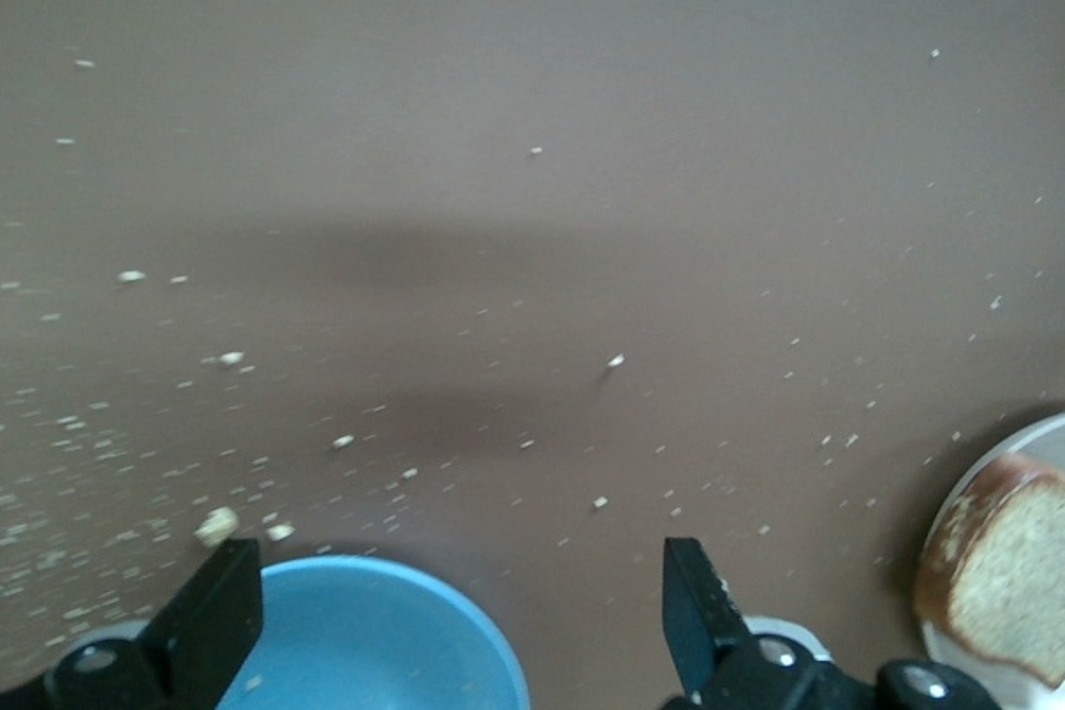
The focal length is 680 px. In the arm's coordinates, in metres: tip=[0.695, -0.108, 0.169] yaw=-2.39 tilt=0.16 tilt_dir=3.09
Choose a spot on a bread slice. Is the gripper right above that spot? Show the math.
Bread slice: pixel (991, 564)
Spot straight below the gripper: (447, 351)
Offset right in the image: about 0.269 m
Offset up in the image: about -0.112 m
Image right, in the arm's axes = (cos(yaw), sin(yaw)) = (cos(-2.39), sin(-2.39)) = (-0.731, -0.683)
Image up, in the arm's axes = (-sin(yaw), cos(yaw)) = (0.683, -0.731)
Move = offset right * image right + offset up * image up = 0.269 * (-0.731, -0.683) + (-0.112) * (0.683, -0.731) = (-0.273, -0.102) m
New position = tip + move = (0.695, -0.108) + (-0.273, -0.102) = (0.422, -0.210) m
Distance to move = sqrt((-0.273)^2 + (-0.102)^2) = 0.291 m
Lined up (within 0.02 m)? 0.291 >= 0.02, so no
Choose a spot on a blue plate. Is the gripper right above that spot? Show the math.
Blue plate: pixel (363, 631)
Spot straight below the gripper: (447, 351)
Offset right in the image: about -0.048 m
Offset up in the image: about -0.142 m
Image right, in the arm's axes = (cos(yaw), sin(yaw)) = (cos(-2.39), sin(-2.39)) = (-0.731, -0.683)
Image up, in the arm's axes = (-sin(yaw), cos(yaw)) = (0.683, -0.731)
Move = offset right * image right + offset up * image up = -0.048 * (-0.731, -0.683) + (-0.142) * (0.683, -0.731) = (-0.062, 0.137) m
New position = tip + move = (0.695, -0.108) + (-0.062, 0.137) = (0.633, 0.029) m
Distance to move = sqrt((-0.062)^2 + 0.137^2) = 0.150 m
Lined up (within 0.02 m)? 0.150 >= 0.02, so no
